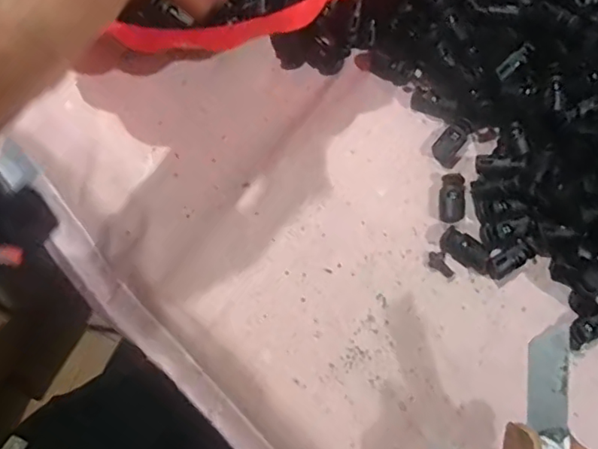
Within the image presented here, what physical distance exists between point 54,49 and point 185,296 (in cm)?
15.1

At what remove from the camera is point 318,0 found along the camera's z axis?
11.36 inches

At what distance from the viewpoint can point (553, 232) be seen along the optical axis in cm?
30.5

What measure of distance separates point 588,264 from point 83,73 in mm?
313

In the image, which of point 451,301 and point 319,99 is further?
point 319,99

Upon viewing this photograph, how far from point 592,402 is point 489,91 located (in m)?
0.179

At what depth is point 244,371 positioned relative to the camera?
30.4 cm

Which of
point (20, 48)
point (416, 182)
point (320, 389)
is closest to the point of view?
point (20, 48)

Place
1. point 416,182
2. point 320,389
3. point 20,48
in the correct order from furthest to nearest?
point 416,182 → point 320,389 → point 20,48

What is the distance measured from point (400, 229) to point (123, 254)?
162mm

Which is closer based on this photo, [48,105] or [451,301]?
[451,301]

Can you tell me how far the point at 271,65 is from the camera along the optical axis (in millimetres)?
358

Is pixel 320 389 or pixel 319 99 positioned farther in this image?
pixel 319 99

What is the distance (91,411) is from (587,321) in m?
0.361

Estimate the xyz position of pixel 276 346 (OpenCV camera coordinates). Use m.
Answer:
(-0.012, 0.066, 0.307)

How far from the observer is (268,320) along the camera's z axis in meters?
0.311

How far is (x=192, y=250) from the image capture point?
0.323 metres

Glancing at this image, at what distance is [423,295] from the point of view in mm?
314

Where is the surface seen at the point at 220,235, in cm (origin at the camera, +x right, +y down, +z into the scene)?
(-4.5, 0.6, 32.4)

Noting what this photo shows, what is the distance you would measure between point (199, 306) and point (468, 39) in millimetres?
215

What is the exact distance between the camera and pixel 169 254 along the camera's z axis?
1.061 ft

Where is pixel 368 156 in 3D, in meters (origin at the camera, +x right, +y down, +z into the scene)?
(0.042, -0.041, 0.337)

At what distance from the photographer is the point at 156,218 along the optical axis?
329 mm
